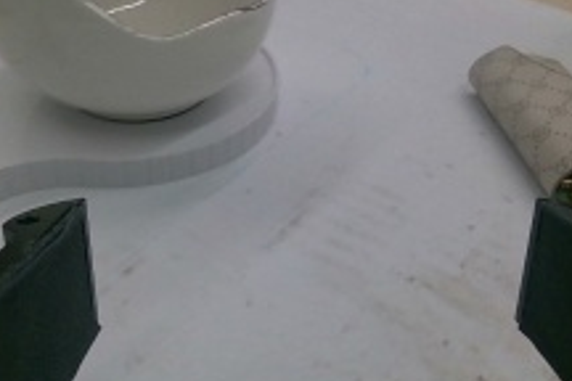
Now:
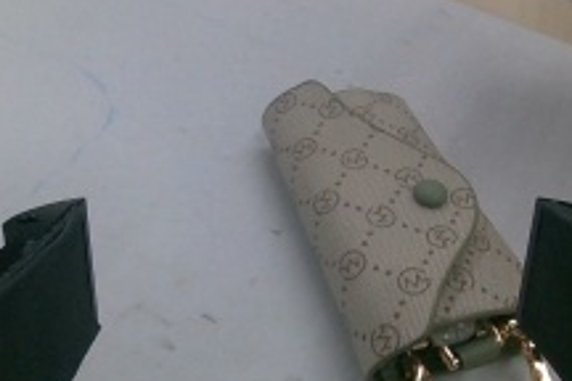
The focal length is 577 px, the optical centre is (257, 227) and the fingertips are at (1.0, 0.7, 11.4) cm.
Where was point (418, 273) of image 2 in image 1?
out of view
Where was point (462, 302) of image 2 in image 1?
out of view
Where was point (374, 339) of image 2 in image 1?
[558, 167]
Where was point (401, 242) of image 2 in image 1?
[571, 122]
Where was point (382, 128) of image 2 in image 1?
[555, 70]
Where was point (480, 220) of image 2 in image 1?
out of view
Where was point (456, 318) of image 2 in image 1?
out of view
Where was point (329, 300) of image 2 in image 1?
[522, 161]
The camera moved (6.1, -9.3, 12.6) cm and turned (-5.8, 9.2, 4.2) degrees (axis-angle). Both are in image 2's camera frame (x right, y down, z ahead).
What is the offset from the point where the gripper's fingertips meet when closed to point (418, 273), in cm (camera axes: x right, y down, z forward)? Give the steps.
Same point in image 1: out of view, so can't triangulate
Depth by eye ≈ 15.5 cm
Right of the camera = (x - centre x) × depth / focal length = (418 - 257) × 15.5 / 577 = 4.3 cm
Down from the camera = (y - centre y) × depth / focal length = (273 - 227) × 15.5 / 577 = 1.2 cm
From the fingertips = (right, down, depth) - fingertips = (4.3, 1.2, 15.5) - (1.0, 0.7, 11.4) = (3.3, 0.5, 4.1) cm
Between the fingers? no
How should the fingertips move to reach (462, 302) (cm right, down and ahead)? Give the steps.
Same point in image 1: out of view, so can't triangulate
Depth by eye ≈ 15.5 cm
Right of the camera = (x - centre x) × depth / focal length = (462 - 257) × 15.5 / 577 = 5.5 cm
Down from the camera = (y - centre y) × depth / focal length = (302 - 227) × 15.5 / 577 = 2.0 cm
From the fingertips = (right, down, depth) - fingertips = (5.5, 2.0, 15.5) - (1.0, 0.7, 11.4) = (4.5, 1.3, 4.1) cm
Between the fingers? no
